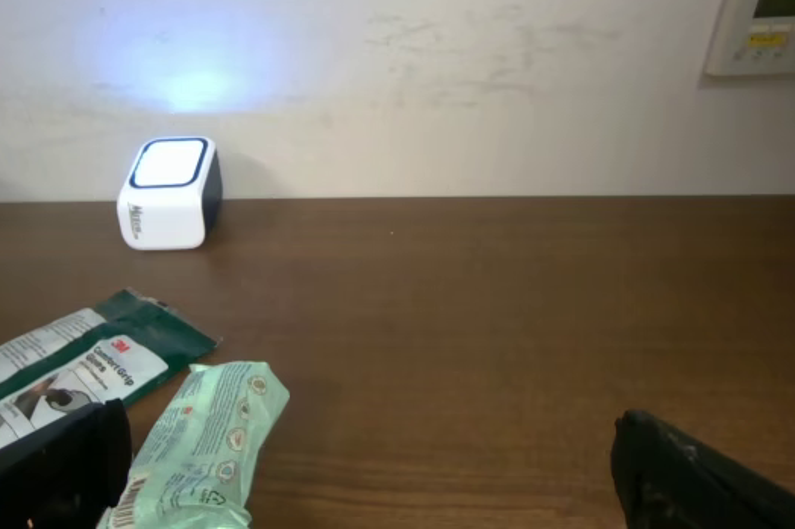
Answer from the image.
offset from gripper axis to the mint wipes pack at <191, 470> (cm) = 8.4 left, 12.9 down
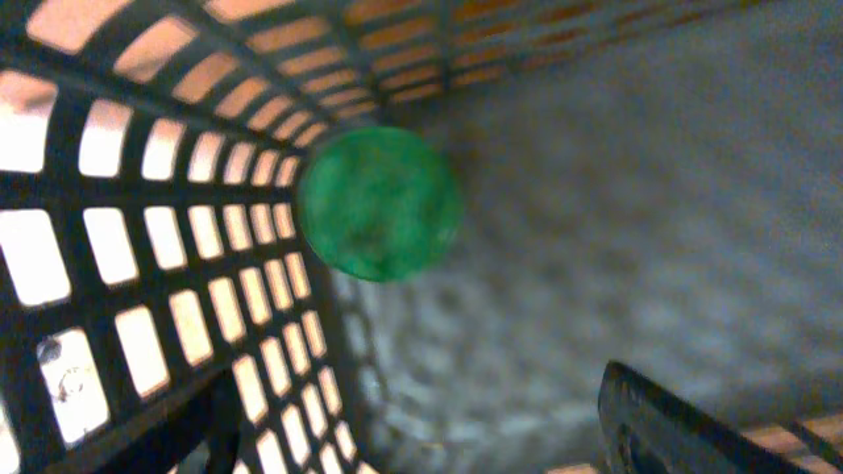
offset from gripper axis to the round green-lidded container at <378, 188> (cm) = 1.7 left, 1.3 up
